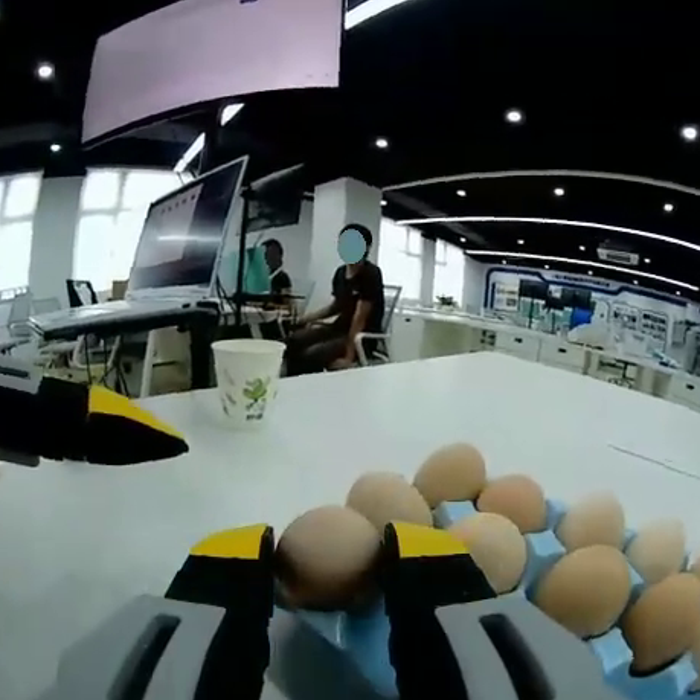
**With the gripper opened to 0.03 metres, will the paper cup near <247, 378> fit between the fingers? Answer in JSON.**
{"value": false}

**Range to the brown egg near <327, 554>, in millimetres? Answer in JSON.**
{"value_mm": 98}

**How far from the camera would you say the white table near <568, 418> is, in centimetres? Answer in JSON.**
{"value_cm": 38.8}

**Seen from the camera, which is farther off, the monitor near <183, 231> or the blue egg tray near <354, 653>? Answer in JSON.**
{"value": "monitor"}

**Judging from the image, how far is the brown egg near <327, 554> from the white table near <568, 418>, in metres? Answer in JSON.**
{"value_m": 0.466}

